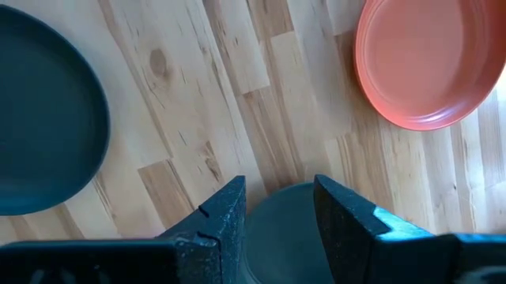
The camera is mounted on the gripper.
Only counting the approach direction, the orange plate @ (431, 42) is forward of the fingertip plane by 24.5 cm.
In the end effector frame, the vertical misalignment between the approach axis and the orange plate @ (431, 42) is 6.2 cm up.
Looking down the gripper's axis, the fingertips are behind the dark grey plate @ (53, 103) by 16.2 cm.
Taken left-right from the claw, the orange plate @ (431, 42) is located 20.5 cm right.
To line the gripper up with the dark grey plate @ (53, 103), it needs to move 22.1 cm left.
